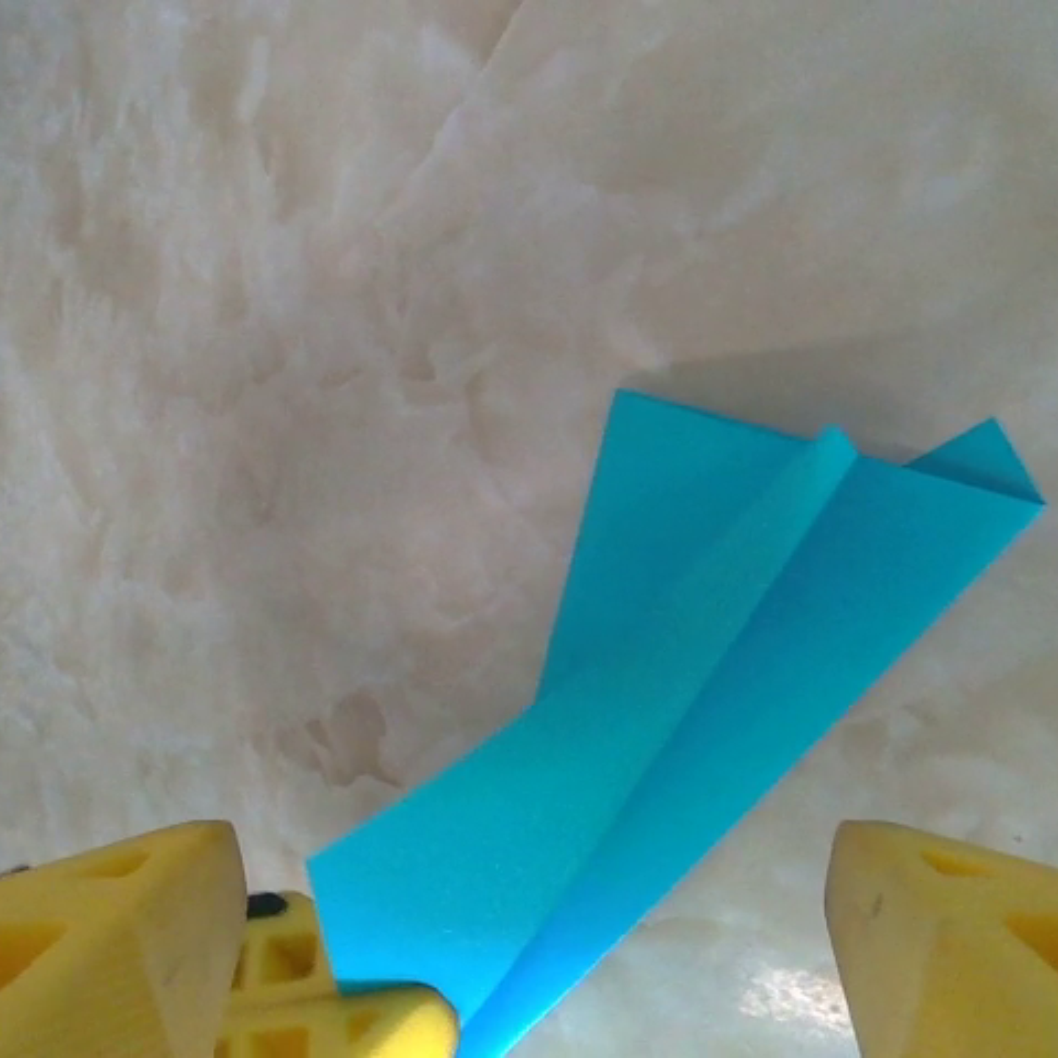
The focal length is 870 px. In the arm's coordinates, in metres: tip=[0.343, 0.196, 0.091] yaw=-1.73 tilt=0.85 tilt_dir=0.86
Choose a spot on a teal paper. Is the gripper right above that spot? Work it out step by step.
Teal paper: at (759, 567)
Going straight down, the gripper lands at: (837, 731)
Error right in the picture ≈ -0.008 m
Error up in the picture ≈ 0.028 m
Picture right, in the arm's axes = (cos(yaw), sin(yaw)) = (cos(-1.73), sin(-1.73)) = (-0.159, -0.987)
Picture up, in the arm's axes = (-sin(yaw), cos(yaw)) = (0.987, -0.159)
Move = error right × picture right + error up × picture up = -0.008 × (-0.159, -0.987) + 0.028 × (0.987, -0.159) = (0.029, 0.003) m
Target = tip + move = (0.343, 0.196) + (0.029, 0.003) = (0.372, 0.199) m
Distance to move = √(0.029² + 0.003²) = 0.029 m
Lined up (within 0.02 m)? 0.029 ≥ 0.02, so no
